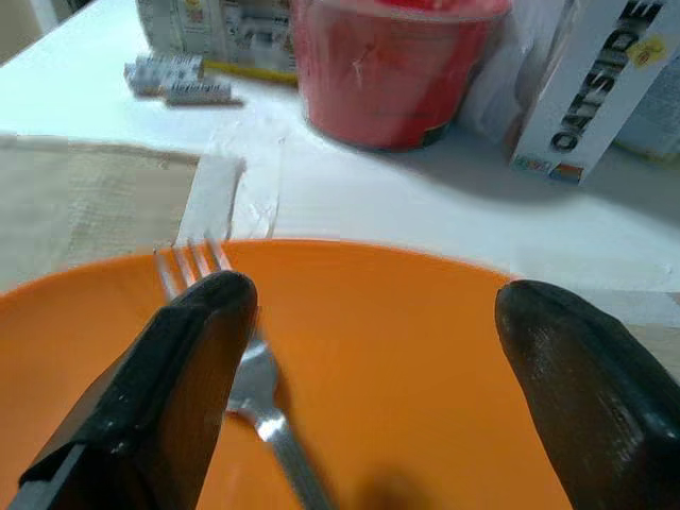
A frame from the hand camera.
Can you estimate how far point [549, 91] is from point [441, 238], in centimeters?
9.8 centimeters.
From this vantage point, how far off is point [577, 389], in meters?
0.072 meters.
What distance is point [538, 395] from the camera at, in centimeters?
8.4 centimeters.
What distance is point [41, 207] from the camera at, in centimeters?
20.4 centimeters.
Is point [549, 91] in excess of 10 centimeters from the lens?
Yes.
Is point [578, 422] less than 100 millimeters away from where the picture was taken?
Yes.
